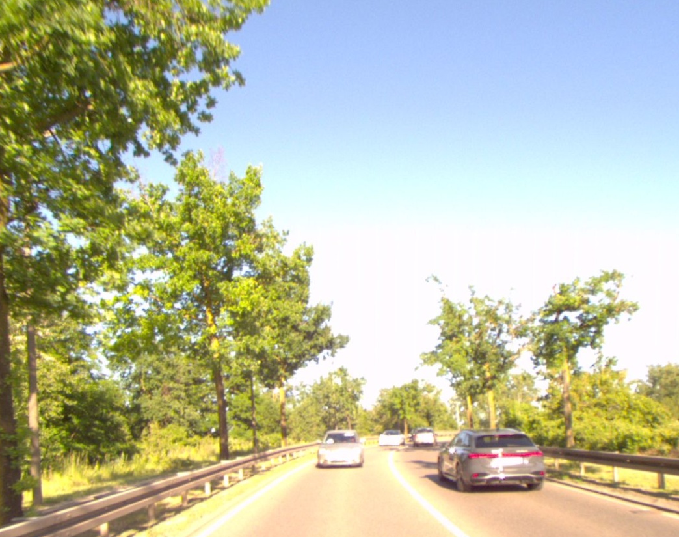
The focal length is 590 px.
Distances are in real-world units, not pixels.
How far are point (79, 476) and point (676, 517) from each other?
17.1 metres

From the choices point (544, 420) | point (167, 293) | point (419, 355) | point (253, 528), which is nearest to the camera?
point (253, 528)

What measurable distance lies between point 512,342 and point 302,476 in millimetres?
15770

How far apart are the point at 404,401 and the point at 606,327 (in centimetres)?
5762

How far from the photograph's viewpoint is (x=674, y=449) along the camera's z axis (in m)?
17.6

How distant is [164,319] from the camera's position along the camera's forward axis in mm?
17405

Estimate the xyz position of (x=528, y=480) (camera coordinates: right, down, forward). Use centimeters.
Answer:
(352, 385, 1047)

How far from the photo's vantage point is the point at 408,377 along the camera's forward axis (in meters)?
77.5

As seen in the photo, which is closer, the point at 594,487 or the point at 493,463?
the point at 493,463

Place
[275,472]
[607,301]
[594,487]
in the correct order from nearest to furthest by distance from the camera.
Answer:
[594,487] < [607,301] < [275,472]

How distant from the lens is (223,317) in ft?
62.0

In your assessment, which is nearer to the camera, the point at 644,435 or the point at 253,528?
the point at 253,528

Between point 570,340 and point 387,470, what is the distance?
7.36 meters

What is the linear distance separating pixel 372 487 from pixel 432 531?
6.69m

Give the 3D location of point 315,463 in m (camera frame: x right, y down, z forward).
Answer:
(-1.07, 8.47, 25.02)

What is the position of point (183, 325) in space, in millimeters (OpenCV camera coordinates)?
(-4819, 1736, 18329)

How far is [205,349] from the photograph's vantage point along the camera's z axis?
1983cm

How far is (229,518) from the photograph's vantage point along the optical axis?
10218 millimetres

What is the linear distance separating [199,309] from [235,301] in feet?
5.69

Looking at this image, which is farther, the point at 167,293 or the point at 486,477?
the point at 167,293

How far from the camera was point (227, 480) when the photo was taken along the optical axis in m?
14.9

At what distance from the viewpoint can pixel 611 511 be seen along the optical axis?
978 centimetres

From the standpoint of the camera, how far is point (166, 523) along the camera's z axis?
9.55 metres
